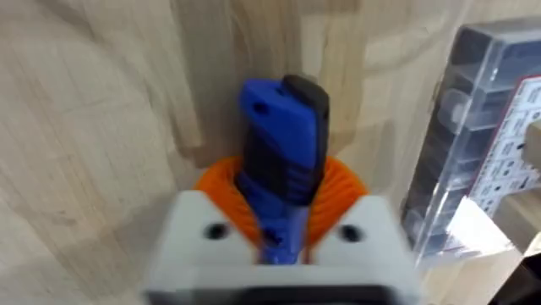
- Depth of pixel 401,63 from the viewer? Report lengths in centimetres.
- Approximately 18.0 centimetres.
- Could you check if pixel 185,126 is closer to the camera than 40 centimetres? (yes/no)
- yes
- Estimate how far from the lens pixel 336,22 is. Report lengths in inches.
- Roughly 6.2 inches.
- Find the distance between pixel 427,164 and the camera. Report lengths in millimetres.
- 226 millimetres.
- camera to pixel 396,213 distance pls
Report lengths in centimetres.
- Its depth is about 27.2 centimetres.
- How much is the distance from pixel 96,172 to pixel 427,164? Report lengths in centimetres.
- That's roughly 22.1 centimetres.
